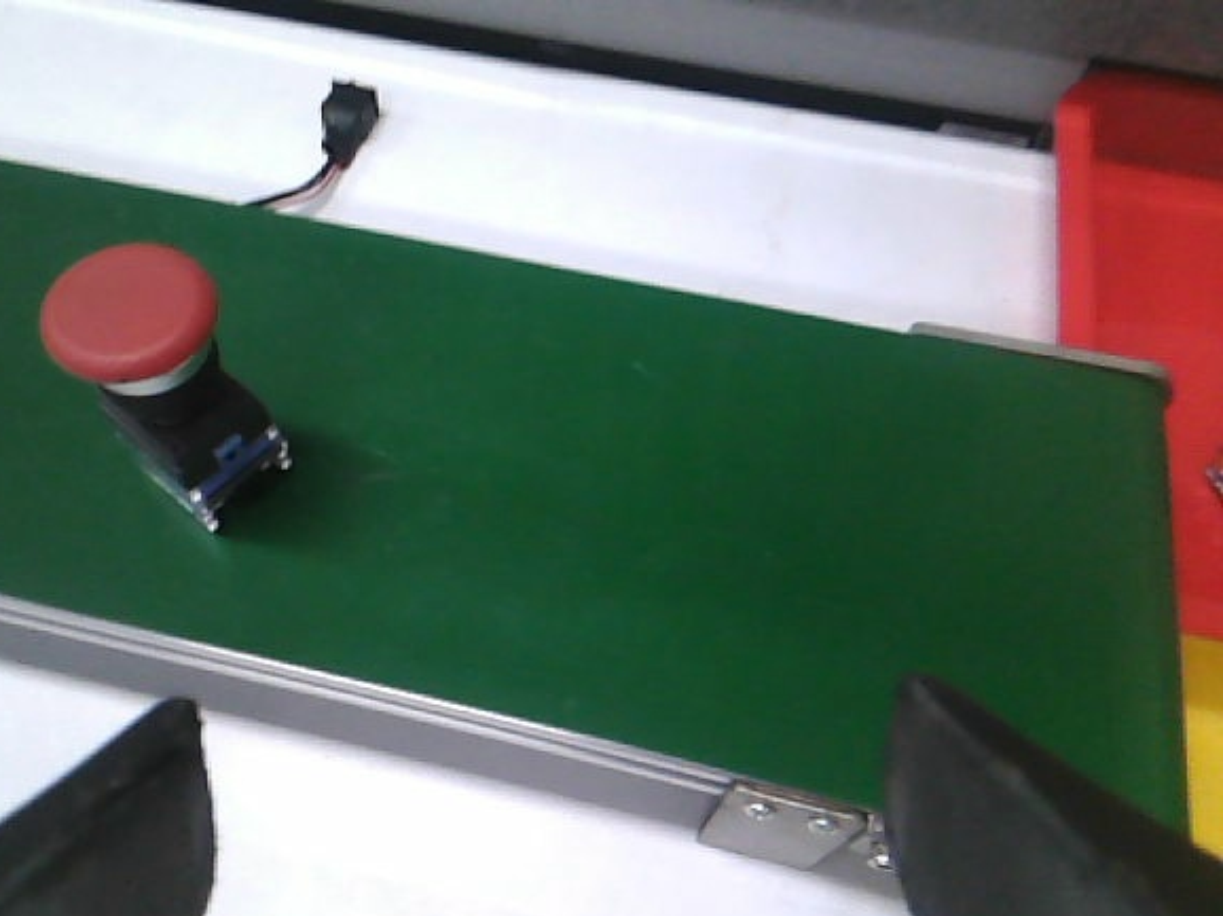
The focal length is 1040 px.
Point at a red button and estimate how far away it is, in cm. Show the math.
Position in the image: (130, 312)
Edges: (41, 313), (216, 313)
Apparent span = 216 − 41 = 175 px
Physical span ≈ 3.6 cm
Distance from the camera = focal length × physical span ÷ apparent span = 1040 × 3.6 ÷ 175 = 21.4 cm
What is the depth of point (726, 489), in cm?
29.6
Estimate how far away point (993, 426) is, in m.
0.307
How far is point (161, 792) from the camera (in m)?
0.099
